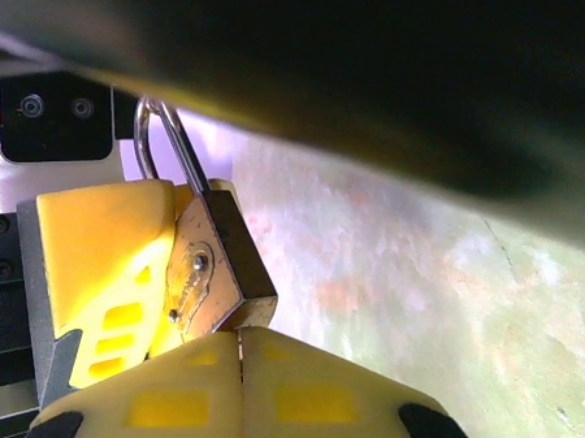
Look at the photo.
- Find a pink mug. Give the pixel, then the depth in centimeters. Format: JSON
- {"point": null, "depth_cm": null}
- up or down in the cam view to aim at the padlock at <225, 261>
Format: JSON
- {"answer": "up"}
